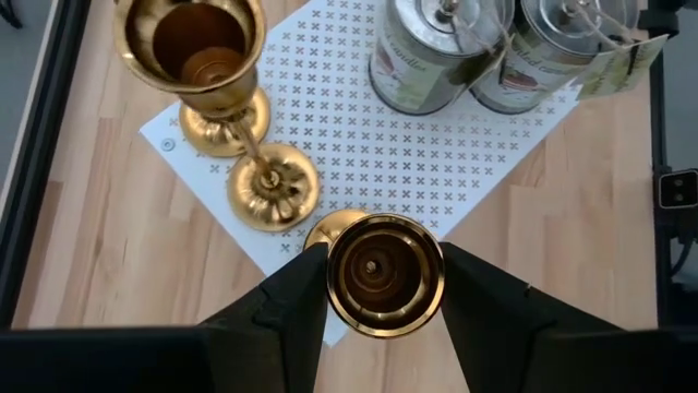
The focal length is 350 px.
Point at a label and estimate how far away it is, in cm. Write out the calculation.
Position in the image: (406, 75)
Opposite edges: (374, 52), (429, 93)
Apparent size = √((429 - 374)² + (93 - 52)²) = 69 px
Physical size ≈ 5.0 cm
Distance = focal length · physical size / apparent size = 350 · 5.0 / 69 = 25.4 cm
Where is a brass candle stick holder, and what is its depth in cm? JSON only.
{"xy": [190, 43], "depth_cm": 9.7}
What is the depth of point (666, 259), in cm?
44.2
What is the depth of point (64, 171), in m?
0.38
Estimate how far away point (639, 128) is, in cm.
46.7
